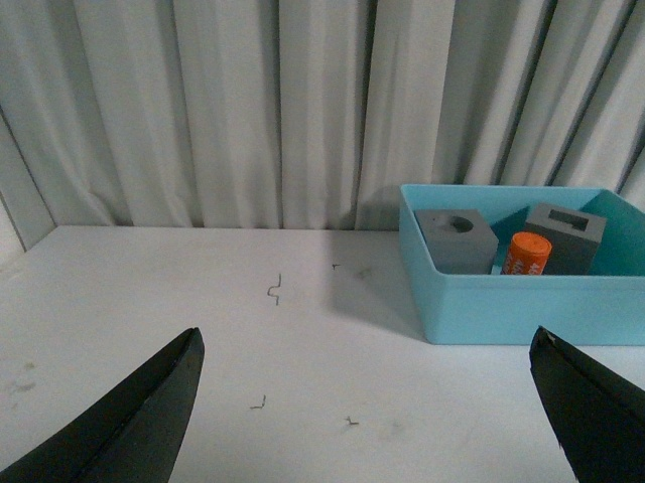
Question: Which of these is closer to the viewer: the cylinder @ (526, 254) or pixel (519, 85)?
Answer: For the cylinder @ (526, 254) versus pixel (519, 85), closer to the camera is the cylinder @ (526, 254).

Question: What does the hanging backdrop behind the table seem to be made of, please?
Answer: Pleated fabric, it seems.

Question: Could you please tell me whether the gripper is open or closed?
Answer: The gripper is open, with its two dark fingers spread well apart.

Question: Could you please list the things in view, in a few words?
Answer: Blue bin, two grey blocks, orange cylinder, table, curtain, gripper fingers.

Question: The square-recess cube @ (564, 236) and the round-recess cube @ (456, 239): distance?
Answer: In the real scene, the square-recess cube @ (564, 236) and the round-recess cube @ (456, 239) are separated by 5.9 in, point to point.

